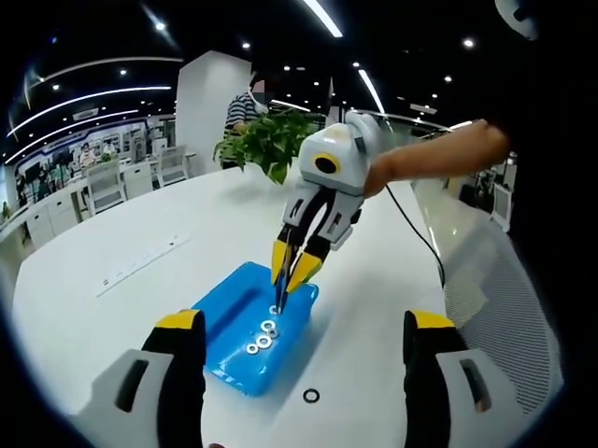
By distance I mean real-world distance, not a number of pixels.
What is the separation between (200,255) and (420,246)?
54.0cm

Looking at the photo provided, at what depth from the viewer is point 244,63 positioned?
2.621 m

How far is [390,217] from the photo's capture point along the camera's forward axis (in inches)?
25.18

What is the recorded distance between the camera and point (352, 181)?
0.195 meters

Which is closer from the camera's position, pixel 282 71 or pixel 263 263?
pixel 263 263

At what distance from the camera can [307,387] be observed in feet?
0.549

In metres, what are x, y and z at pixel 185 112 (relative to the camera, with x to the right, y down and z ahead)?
(-1.996, -1.914, 2.498)

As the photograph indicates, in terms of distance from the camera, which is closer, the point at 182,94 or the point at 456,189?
the point at 182,94

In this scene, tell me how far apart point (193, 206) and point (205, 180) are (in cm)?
41.0

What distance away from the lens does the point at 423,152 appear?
0.773 ft

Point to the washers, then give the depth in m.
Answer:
(263, 337), 0.224 m

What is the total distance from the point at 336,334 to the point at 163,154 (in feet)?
9.400

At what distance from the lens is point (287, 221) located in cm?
22.6

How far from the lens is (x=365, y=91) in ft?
13.114

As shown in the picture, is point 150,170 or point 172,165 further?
point 172,165

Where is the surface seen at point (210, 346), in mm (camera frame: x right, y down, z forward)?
(-120, 157, 199)

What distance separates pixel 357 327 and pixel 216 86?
11.511 ft

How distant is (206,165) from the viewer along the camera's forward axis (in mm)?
2742
